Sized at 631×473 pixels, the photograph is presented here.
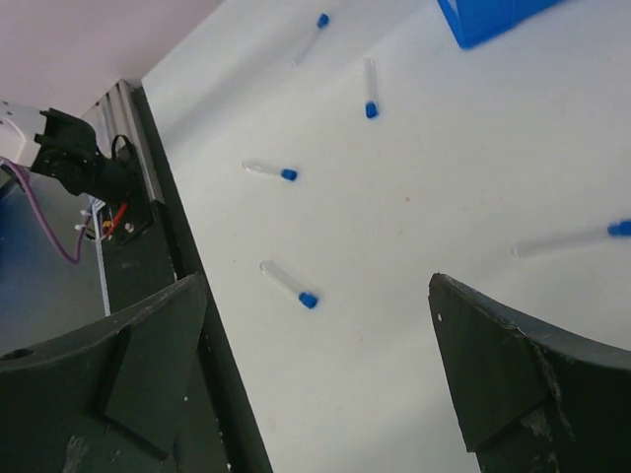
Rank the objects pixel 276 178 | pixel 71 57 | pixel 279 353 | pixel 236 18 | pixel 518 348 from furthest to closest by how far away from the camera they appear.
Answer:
pixel 71 57 > pixel 236 18 > pixel 276 178 > pixel 279 353 > pixel 518 348

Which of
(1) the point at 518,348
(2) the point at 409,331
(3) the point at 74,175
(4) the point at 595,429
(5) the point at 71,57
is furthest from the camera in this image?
(5) the point at 71,57

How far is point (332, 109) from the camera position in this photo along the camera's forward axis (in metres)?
0.482

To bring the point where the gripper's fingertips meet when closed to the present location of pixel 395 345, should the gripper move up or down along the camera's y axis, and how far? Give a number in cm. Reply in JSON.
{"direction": "down", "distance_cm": 7.8}

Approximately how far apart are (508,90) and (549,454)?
0.390 meters

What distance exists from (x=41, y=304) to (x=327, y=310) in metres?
0.523

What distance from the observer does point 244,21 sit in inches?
25.78

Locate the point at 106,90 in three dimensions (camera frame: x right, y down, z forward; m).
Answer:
(-0.440, -0.308, 0.788)

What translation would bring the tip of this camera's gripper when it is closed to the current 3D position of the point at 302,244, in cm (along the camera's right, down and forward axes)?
(-1.8, -1.0, 28.0)

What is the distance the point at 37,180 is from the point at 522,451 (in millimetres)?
977

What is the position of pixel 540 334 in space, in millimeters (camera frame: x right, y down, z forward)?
(50, 22, 87)

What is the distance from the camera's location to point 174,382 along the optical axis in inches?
4.59

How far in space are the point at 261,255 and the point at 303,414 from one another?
17.9cm

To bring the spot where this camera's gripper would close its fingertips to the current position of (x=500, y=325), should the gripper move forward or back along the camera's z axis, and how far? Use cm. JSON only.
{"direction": "back", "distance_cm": 5.7}

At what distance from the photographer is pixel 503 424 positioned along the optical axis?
9.0 cm

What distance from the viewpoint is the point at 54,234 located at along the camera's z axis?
689 millimetres

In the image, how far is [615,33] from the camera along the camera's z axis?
0.353 meters

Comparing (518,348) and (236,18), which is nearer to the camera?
(518,348)

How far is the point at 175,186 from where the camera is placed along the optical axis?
578mm

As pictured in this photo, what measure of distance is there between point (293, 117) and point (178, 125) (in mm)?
232

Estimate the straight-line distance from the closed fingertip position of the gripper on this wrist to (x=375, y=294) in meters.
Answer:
0.229

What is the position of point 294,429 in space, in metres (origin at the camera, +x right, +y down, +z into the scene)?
(-0.024, 0.178, 0.358)

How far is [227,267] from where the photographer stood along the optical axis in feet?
1.541

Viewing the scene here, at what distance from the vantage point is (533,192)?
33.5cm

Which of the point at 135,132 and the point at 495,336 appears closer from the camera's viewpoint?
the point at 495,336

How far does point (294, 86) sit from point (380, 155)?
7.50 inches
